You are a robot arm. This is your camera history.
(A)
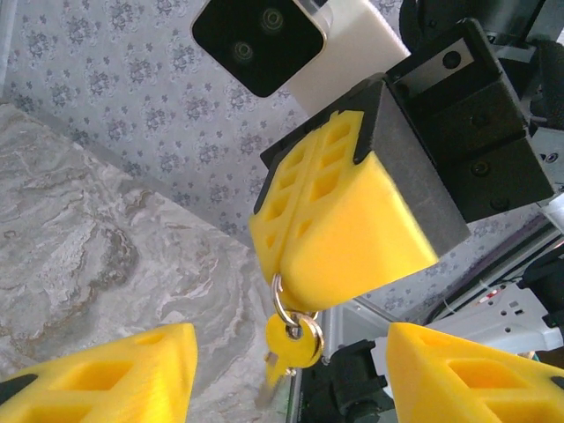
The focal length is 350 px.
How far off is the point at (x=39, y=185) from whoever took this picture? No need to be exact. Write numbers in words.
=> Five hundred fourteen millimetres
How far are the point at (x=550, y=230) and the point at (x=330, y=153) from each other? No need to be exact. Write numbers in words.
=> Seven hundred thirteen millimetres
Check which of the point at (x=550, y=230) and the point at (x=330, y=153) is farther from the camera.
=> The point at (x=550, y=230)
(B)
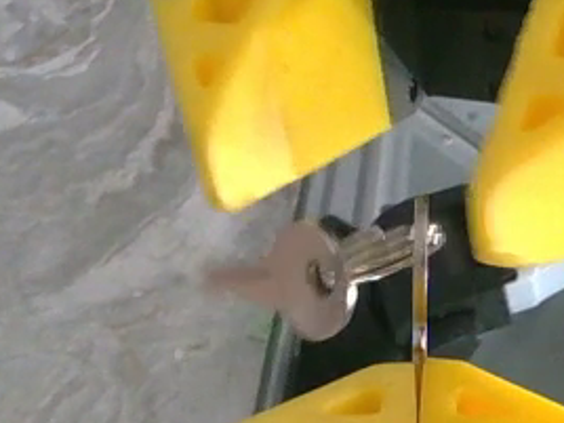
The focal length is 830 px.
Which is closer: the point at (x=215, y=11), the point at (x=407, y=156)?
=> The point at (x=215, y=11)
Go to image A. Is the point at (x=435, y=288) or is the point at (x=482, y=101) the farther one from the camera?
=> The point at (x=435, y=288)
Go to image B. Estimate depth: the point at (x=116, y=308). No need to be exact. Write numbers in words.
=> Four hundred seventy-seven millimetres
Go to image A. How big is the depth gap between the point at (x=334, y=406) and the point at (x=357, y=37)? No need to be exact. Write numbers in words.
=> Two hundred ninety-one millimetres
